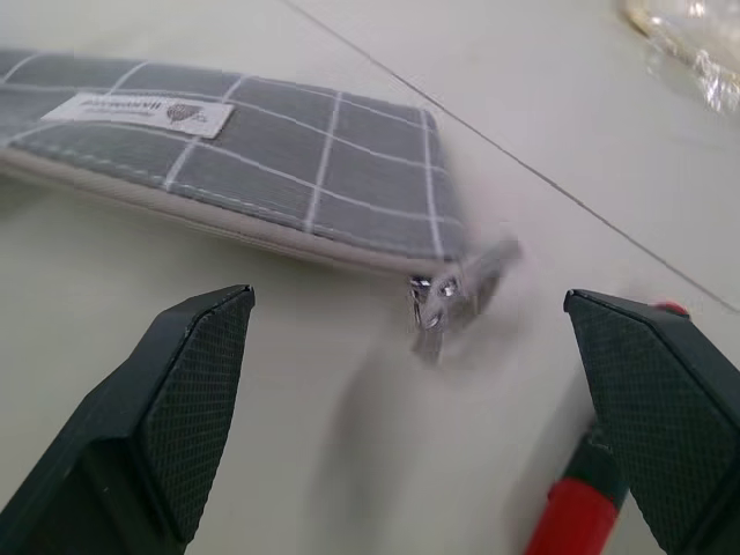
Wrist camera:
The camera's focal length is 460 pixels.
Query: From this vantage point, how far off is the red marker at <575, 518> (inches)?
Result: About 5 in from the camera.
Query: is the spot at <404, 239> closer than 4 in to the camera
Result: No
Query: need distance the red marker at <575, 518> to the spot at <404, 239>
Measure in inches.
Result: Around 4 in, point to point.
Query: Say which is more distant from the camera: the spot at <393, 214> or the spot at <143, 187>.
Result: I'd go with the spot at <393, 214>.
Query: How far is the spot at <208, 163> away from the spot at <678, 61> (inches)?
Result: I get 15 in.
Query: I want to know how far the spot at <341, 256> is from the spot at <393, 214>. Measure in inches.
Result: Best guess: 1 in.
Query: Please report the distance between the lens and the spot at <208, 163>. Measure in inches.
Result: It's roughly 5 in from the lens.
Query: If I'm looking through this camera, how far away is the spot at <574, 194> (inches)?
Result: Depth: 9 in.
